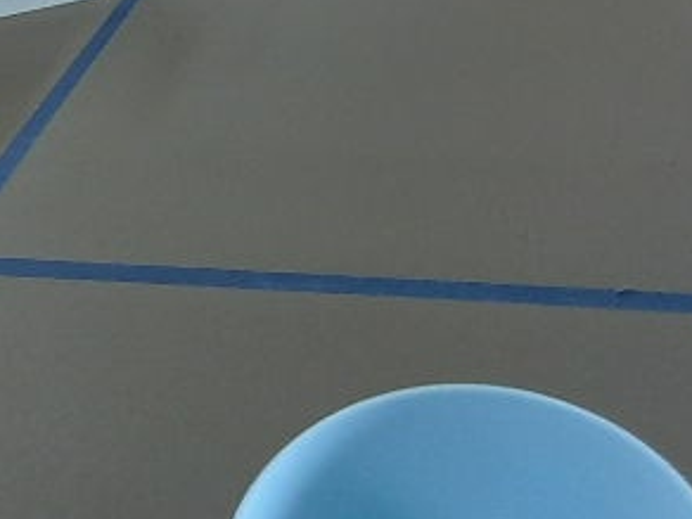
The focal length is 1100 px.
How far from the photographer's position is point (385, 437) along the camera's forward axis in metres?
0.19

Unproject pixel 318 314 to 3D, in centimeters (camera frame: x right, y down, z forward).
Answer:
(-0.9, 1.7, 35.3)

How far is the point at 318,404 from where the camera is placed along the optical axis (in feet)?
1.05

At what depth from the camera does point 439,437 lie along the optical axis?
19.4 cm

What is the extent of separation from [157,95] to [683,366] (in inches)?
10.12

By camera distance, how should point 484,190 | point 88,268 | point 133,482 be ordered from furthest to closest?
point 484,190 > point 88,268 > point 133,482

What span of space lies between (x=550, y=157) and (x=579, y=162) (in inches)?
0.42

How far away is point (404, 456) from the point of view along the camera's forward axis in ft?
0.64

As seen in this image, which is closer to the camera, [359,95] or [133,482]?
[133,482]

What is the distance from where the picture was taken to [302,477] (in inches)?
7.44

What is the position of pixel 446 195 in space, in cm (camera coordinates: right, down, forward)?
(3.7, -2.4, 40.4)

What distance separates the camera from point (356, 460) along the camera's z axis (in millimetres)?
193

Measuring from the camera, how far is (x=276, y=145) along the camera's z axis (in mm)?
440

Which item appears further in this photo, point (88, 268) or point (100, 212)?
point (100, 212)

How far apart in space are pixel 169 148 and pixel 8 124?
0.08 m

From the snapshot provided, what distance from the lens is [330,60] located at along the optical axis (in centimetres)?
49.8

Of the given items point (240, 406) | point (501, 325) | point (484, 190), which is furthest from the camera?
point (484, 190)

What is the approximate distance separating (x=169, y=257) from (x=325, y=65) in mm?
151

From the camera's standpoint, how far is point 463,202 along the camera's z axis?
0.40 m

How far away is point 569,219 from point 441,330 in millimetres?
75

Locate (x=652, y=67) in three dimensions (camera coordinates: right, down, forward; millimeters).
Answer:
(132, -83, 476)

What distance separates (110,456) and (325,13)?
300 mm

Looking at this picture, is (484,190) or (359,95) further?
(359,95)
